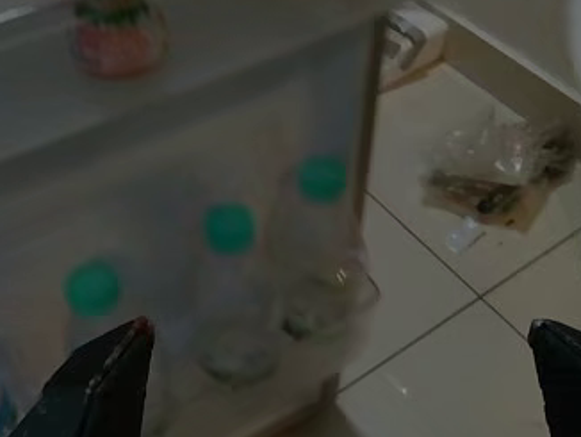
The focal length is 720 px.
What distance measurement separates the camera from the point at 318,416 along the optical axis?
0.832m

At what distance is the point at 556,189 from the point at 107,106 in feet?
2.674

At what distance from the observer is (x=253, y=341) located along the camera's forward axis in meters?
0.508

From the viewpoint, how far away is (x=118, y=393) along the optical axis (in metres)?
0.089

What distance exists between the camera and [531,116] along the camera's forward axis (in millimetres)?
1025

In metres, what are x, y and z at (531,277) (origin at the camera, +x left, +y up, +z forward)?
(-0.308, -0.076, 0.914)

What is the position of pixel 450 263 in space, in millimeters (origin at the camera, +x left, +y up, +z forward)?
(-204, -58, 923)

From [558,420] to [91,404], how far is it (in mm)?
64

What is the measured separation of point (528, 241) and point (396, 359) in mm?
244

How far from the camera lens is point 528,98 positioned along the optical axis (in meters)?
1.017

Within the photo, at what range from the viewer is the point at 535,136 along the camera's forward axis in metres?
0.969

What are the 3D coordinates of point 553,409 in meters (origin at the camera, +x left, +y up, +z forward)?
(-0.038, -0.028, 0.103)

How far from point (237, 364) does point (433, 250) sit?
470 mm

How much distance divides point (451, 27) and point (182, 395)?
74.4 centimetres

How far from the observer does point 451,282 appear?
2.990ft

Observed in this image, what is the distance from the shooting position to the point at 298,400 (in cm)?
81.6

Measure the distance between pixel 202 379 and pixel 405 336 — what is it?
0.408 m

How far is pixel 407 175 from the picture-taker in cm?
98.9
